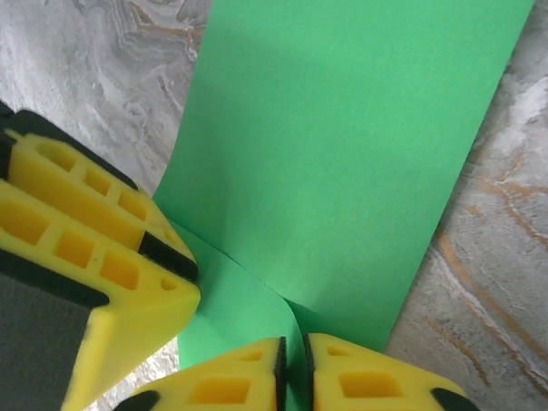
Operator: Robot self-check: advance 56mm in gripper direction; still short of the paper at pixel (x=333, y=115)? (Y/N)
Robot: N
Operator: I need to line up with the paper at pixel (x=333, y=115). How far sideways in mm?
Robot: right 11
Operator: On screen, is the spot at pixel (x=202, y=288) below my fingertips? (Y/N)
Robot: N
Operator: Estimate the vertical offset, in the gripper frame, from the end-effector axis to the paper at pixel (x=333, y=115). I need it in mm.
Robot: up 56
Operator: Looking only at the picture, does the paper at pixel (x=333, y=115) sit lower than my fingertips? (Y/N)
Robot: N
